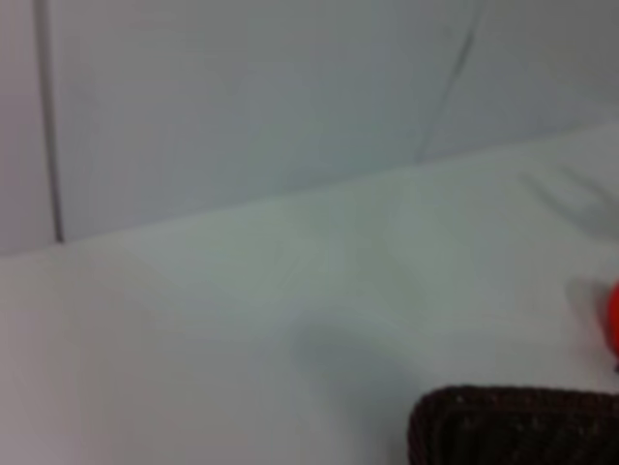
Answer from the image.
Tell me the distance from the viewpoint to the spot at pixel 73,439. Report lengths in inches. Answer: Looks like 14.5 in.
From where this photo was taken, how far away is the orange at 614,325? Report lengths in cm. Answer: Maybe 51.7 cm.
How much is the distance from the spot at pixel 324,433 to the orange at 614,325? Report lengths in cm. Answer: It's about 28.6 cm.
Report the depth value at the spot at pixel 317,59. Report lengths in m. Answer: Around 0.474 m.
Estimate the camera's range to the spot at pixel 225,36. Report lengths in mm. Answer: I'd estimate 422 mm.
